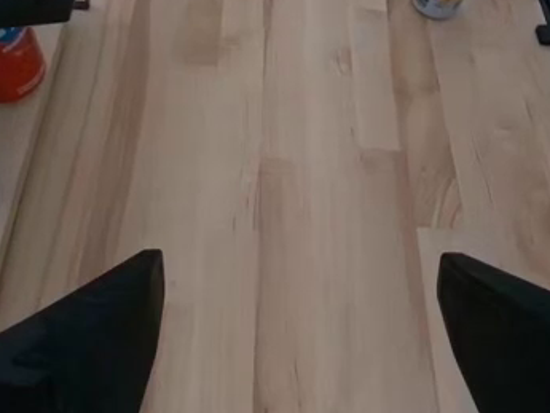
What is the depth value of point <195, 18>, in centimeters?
54.3 centimeters.
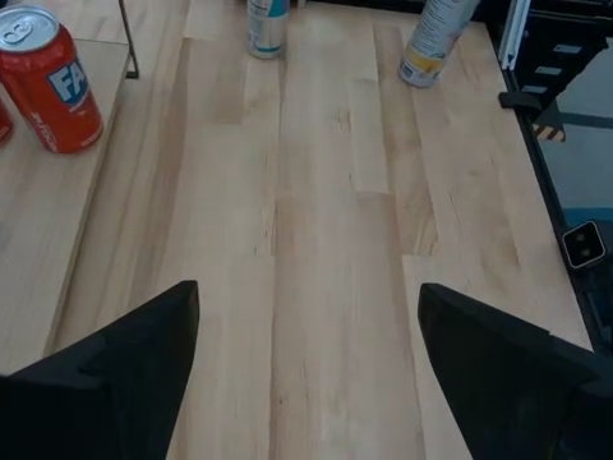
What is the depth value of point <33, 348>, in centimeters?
30.9 centimeters.
